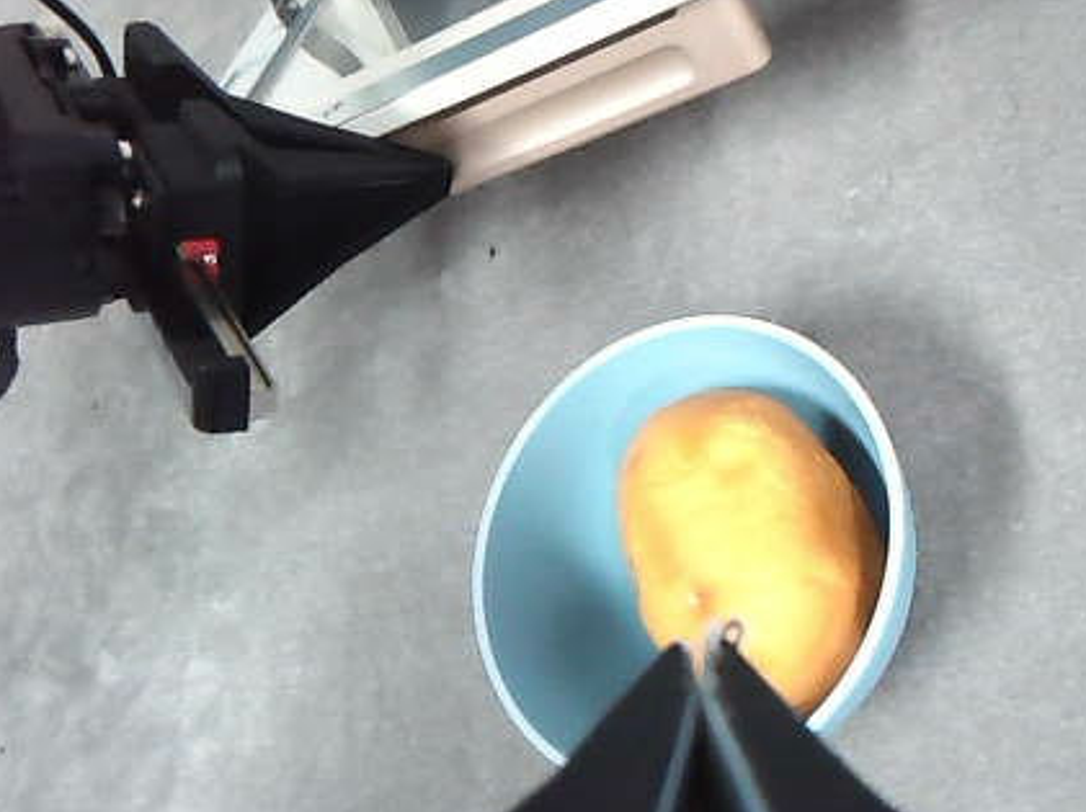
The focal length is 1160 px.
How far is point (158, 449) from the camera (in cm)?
47.8
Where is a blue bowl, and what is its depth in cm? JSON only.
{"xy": [566, 643], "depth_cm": 31.8}
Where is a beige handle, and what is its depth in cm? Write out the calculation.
Position in the image: (702, 47)
Opposite edges: (449, 157), (756, 22)
Apparent size = √((756 - 449)² + (157 - 22)²) = 335 px
Actual size ≈ 10.3 cm
Distance from the camera = focal length × actual size / apparent size = 1160 × 10.3 / 335 = 35.7 cm
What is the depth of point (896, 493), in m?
0.259
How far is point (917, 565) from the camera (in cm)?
31.1
